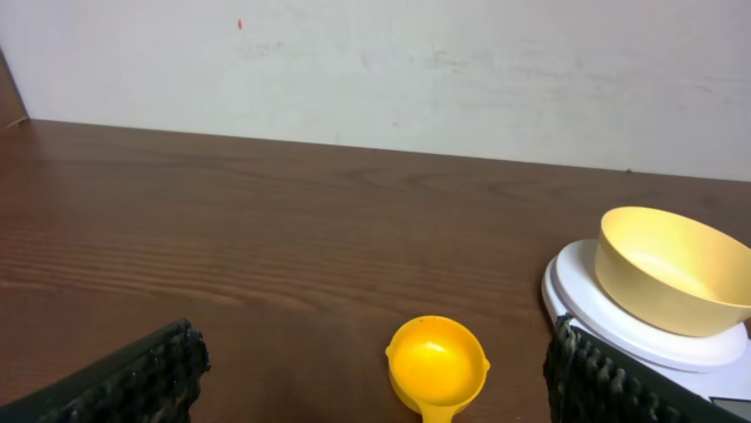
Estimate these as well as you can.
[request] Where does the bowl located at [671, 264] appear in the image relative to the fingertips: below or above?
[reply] above
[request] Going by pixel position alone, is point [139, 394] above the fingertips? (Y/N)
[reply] N
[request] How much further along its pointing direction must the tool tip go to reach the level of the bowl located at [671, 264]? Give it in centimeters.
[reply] around 21.1 cm
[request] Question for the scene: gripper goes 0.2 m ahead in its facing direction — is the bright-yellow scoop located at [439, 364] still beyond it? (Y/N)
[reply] N
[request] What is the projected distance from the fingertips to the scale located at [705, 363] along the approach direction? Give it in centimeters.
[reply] around 12.1 cm
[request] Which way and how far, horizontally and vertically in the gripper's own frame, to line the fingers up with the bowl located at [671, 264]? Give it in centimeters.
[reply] right 26.1 cm; down 11.8 cm
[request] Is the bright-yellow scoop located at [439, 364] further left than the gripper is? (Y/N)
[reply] N
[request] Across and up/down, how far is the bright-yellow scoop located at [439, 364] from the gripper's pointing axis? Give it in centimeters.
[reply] right 4.4 cm; down 14.4 cm
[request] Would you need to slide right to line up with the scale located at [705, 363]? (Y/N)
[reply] Y
